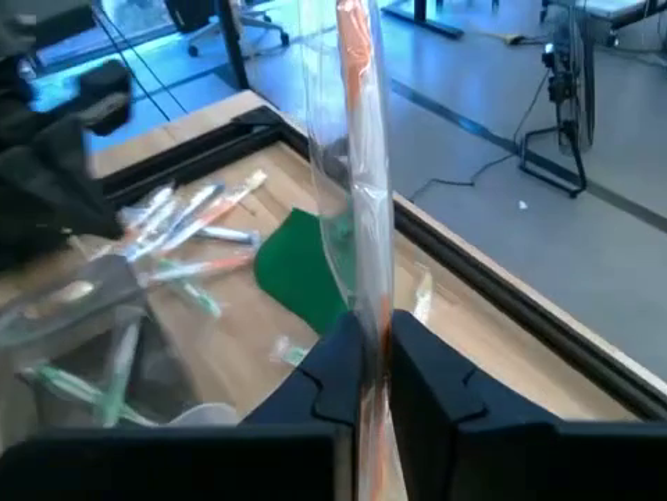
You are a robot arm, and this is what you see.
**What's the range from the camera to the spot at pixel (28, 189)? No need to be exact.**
Roughly 262 mm.

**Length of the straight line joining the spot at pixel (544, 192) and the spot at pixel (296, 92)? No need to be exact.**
Roughly 1532 mm.

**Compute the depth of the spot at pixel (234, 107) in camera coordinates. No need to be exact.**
Roughly 729 mm.

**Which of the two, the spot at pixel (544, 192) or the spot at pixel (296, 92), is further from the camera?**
The spot at pixel (296, 92).

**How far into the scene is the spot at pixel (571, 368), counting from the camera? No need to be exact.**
Roughly 381 mm.

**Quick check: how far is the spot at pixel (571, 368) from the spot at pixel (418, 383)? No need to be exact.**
Roughly 373 mm.

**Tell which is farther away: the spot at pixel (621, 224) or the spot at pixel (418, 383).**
The spot at pixel (621, 224).

